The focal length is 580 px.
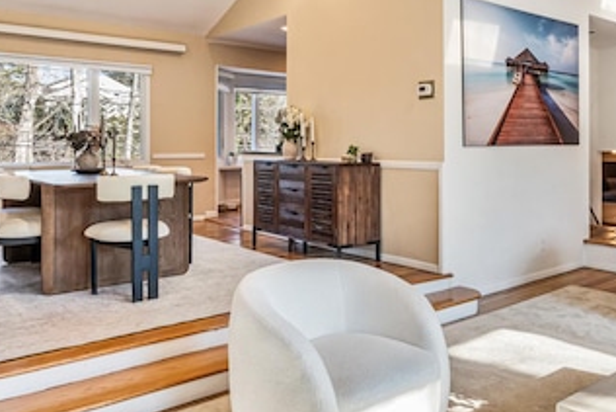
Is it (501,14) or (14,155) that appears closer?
(501,14)

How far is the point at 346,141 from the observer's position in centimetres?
559

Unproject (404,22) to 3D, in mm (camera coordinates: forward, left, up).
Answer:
(4803, -838, 1578)

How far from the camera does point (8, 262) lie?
554cm

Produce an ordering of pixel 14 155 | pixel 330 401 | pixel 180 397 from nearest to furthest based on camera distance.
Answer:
1. pixel 330 401
2. pixel 180 397
3. pixel 14 155

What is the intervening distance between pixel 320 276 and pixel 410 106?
2.52 metres

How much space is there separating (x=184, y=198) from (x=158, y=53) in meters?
3.86

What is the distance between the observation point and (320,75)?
231 inches

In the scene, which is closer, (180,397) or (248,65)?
(180,397)

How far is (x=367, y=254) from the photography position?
17.8 feet

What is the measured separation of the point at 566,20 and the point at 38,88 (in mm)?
6100

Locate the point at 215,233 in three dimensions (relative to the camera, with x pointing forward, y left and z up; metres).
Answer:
(7.09, 1.05, -0.30)

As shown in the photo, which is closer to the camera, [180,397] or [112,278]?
[180,397]

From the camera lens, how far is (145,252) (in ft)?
13.7

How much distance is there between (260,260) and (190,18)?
4.04 m

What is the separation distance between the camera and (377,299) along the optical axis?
268cm

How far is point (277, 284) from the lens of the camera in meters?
2.59

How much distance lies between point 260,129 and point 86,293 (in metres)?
6.01

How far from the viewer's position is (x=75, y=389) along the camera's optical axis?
3.01 metres

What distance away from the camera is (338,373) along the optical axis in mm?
2268

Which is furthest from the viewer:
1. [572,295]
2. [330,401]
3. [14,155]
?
[14,155]

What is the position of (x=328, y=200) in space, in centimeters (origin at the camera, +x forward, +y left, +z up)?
(502, -20, 6)

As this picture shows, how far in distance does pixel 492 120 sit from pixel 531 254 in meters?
1.37
